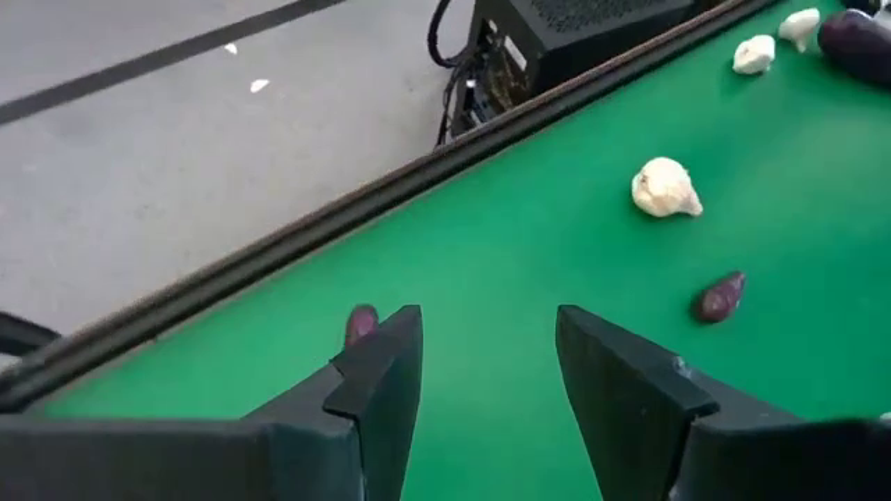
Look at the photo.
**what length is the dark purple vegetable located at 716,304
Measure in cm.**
I'd put the dark purple vegetable located at 716,304 at 4.4 cm.

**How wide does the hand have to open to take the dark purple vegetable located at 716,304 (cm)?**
Roughly 2.4 cm.

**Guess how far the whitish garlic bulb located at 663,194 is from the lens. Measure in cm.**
Approximately 34.7 cm.

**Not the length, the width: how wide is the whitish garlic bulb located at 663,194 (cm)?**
The whitish garlic bulb located at 663,194: about 4.5 cm.

